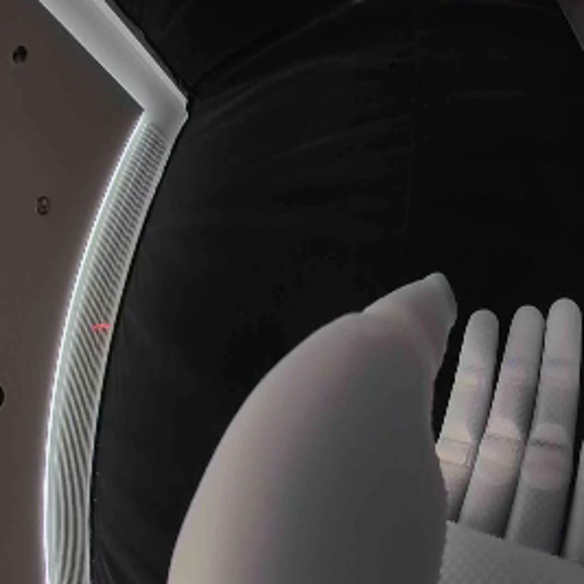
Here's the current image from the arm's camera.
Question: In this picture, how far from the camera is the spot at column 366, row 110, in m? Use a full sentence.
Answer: The estimated depth of the spot at column 366, row 110 from the camera is 0.806 metres.

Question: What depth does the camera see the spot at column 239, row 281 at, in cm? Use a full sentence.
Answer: The depth of the spot at column 239, row 281 is 82.9 centimetres.

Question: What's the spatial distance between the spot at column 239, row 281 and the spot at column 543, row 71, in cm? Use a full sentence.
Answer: Going straight from the spot at column 239, row 281 to the spot at column 543, row 71 covers 95.2 centimetres.

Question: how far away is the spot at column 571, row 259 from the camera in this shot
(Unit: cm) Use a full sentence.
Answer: From the lens, the spot at column 571, row 259 is about 38.9 centimetres away.

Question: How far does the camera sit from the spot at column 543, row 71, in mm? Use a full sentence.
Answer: The distance between the lens and the spot at column 543, row 71 is 556 millimetres.

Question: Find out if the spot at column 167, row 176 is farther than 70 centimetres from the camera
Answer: yep

